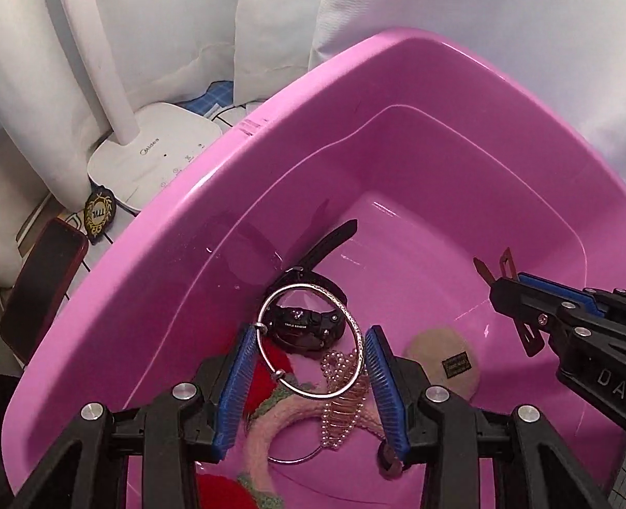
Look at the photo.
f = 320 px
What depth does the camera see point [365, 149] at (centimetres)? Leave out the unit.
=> 24.8
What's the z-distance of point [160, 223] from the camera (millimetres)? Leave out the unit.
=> 101
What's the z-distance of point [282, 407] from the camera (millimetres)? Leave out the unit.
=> 194
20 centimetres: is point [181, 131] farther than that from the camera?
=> Yes.
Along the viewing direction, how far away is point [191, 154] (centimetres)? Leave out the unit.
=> 31.7
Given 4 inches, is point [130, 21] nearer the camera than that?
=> No.
